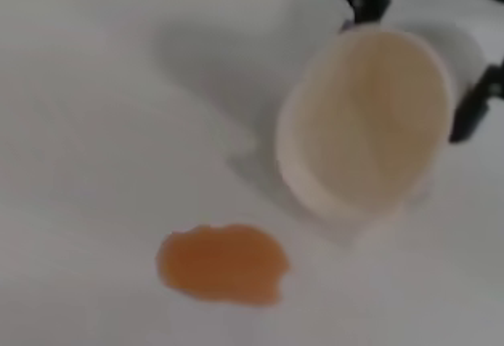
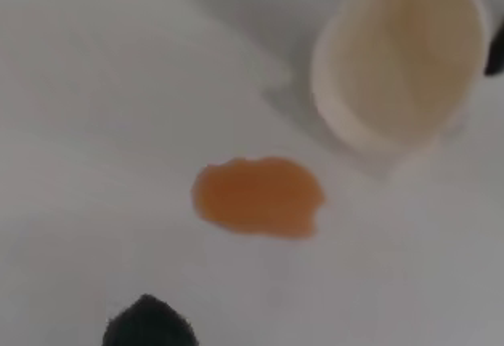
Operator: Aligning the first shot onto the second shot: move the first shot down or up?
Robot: up
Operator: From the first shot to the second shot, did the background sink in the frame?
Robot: no
